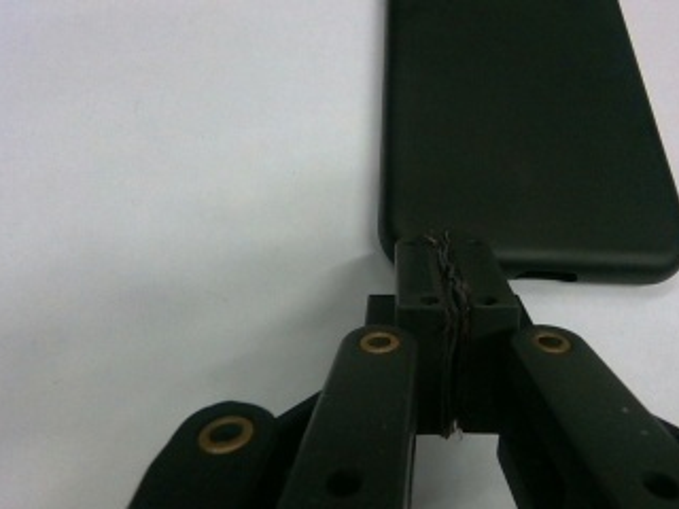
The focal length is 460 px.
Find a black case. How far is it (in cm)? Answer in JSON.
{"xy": [525, 158], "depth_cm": 12.0}
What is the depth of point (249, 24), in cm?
14.8
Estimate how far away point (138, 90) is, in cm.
13.3
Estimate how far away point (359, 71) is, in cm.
14.2
